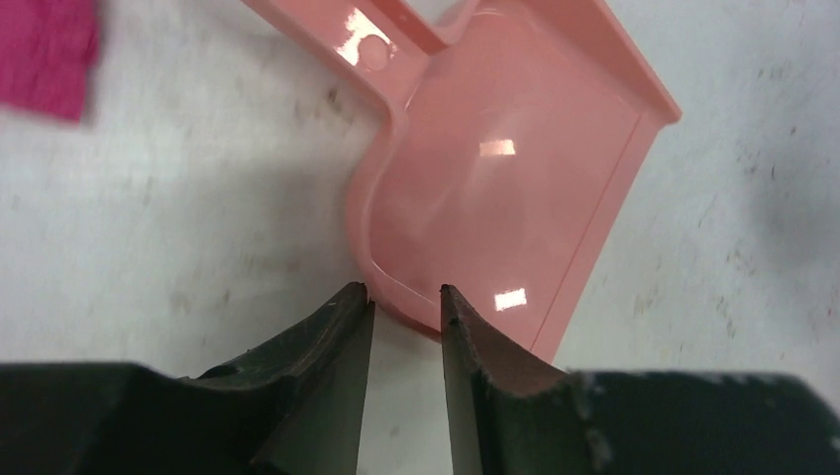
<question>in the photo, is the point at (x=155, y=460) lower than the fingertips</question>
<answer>Yes.</answer>
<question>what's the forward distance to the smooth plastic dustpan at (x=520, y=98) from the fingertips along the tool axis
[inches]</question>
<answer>About 3.0in along the axis.</answer>
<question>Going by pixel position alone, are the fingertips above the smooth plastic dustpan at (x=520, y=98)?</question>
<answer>No.</answer>
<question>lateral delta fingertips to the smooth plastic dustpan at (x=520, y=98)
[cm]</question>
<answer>I'd say 4.7cm to the right.</answer>
